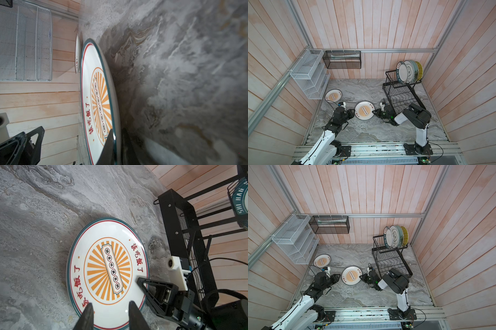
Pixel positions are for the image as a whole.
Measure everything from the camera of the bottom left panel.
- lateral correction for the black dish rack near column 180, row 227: right: 229 mm
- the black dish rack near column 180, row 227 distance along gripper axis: 292 mm
